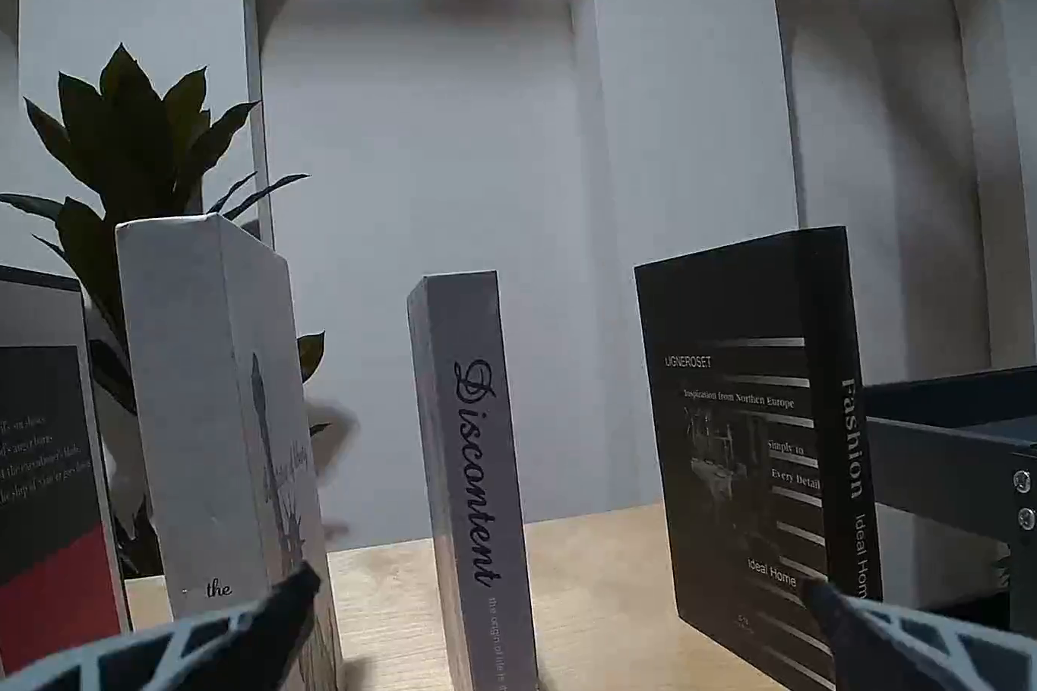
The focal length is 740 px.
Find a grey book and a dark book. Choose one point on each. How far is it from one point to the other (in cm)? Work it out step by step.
Grey book: pixel (453, 307), depth ≈ 29.9 cm
Dark book: pixel (750, 323), depth ≈ 38.6 cm
Gap across the image ≈ 14.2 cm
Depth gap = 38.6 - 29.9 = 8.7 cm
Distance = sqrt(gap across the image^2 + depth gap^2) = sqrt(14.2^2 + 8.7^2) = 16.7 cm
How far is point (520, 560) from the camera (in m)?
0.316
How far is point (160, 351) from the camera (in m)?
0.274
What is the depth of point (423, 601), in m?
0.601
